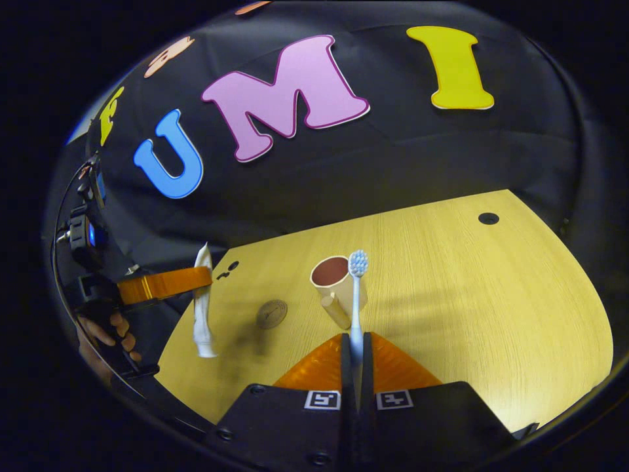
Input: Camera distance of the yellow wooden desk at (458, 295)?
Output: Estimated at 29.0 centimeters.
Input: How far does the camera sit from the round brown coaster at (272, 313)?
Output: Roughly 47.4 centimeters from the viewpoint.
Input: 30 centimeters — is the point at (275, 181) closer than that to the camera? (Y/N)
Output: N.
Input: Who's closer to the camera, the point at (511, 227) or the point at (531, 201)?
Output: The point at (511, 227) is closer.
